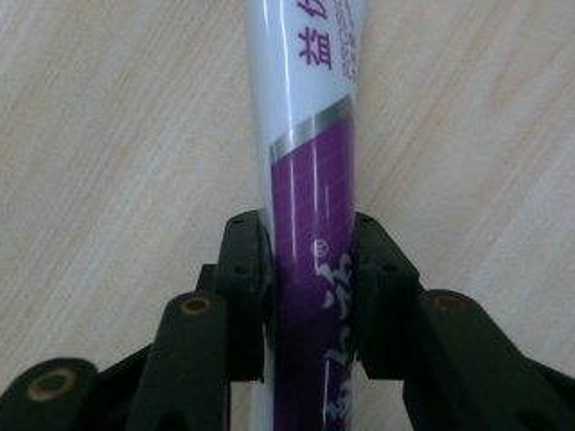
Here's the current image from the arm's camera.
- Give me the depth of the point at (256, 114). Round it.
- 0.09 metres.
- Roughly how far is the point at (60, 90) from the point at (256, 114) in the actual scene? Round it.
- 0.07 metres.
- Distance from camera to the point at (259, 369): does it exceed 0.1 metres?
- No.
